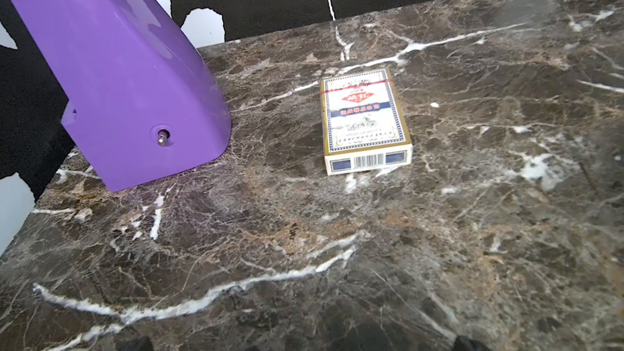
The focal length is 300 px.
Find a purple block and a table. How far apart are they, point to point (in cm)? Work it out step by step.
Purple block: pixel (105, 41), depth ~ 17.9 cm
Table: pixel (302, 270), depth ~ 18.2 cm
Offset in the image plane ~ 17.2 cm
Depth offset = 18.2 - 17.9 = 0.3 cm
Total distance = sqrt(offset in the image plane**2 + depth offset**2) = sqrt(17.2**2 + 0.3**2) = 17.2 cm
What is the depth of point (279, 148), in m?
0.251
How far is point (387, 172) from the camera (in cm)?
21.4
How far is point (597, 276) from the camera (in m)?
0.150
